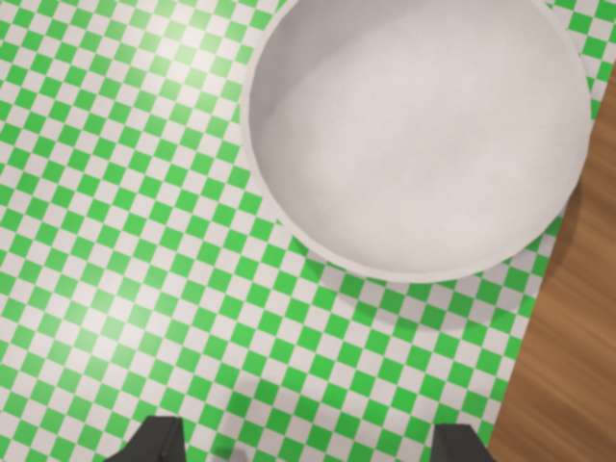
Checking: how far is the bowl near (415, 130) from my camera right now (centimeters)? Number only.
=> 16.7
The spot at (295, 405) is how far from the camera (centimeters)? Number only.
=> 16.2
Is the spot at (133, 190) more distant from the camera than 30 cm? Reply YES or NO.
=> NO.
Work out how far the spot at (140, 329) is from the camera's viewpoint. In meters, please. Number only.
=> 0.168
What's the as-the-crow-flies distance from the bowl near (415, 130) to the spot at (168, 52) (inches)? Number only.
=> 4.3
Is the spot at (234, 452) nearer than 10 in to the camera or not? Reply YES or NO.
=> YES.
